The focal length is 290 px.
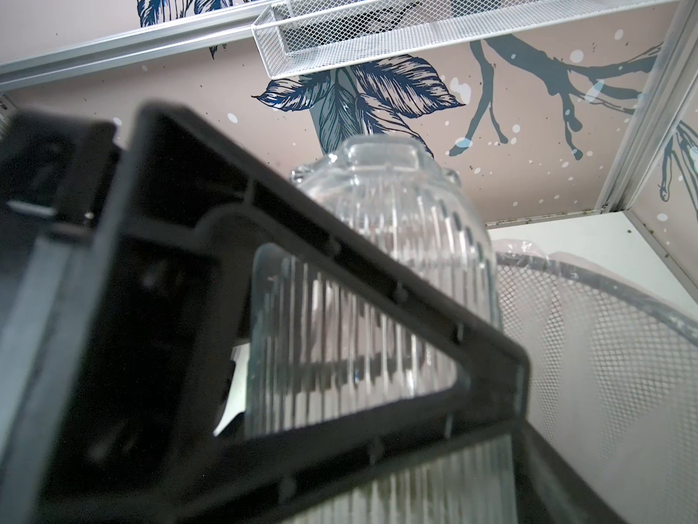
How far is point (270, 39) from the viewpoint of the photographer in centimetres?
36.0

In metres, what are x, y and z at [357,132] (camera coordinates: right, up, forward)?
(0.017, 0.209, 0.507)

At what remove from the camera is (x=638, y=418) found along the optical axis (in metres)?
0.156

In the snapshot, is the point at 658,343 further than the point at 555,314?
No

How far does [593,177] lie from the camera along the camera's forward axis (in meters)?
0.521

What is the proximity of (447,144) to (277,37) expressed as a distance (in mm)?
305

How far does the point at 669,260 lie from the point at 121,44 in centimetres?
87.1

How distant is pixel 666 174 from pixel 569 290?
503 mm

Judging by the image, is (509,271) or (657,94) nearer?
(509,271)

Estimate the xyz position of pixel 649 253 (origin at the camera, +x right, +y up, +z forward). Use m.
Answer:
(0.480, 0.012, 0.426)

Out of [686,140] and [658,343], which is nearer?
[658,343]

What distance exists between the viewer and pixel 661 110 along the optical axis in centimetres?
40.4

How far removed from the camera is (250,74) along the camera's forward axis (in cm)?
46.1

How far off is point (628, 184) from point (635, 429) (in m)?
0.530

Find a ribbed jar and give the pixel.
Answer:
(426,236)

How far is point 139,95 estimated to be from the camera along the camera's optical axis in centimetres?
50.2

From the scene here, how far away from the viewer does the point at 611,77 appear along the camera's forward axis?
408 millimetres

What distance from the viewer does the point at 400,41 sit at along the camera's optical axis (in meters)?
0.345
